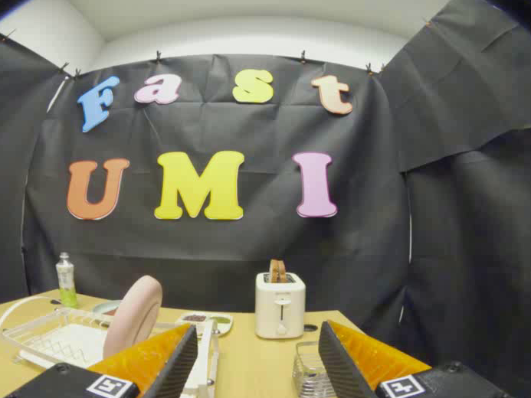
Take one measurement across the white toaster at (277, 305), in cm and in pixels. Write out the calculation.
Actual size ≈ 11.7 cm
Edge pixels: (255, 305), (304, 305)
Apparent size = 304 - 255 = 49 px
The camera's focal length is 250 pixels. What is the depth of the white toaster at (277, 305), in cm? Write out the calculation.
Depth = focal length · actual size / apparent size = 250 · 11.7 / 49 = 59.7 cm
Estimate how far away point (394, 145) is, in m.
0.94
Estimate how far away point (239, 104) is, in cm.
94.8
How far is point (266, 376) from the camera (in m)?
0.36
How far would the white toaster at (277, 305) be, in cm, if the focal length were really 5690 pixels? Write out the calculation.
Depth = focal length · actual size / apparent size = 5690 · 11.7 / 49 = 1358.6 cm
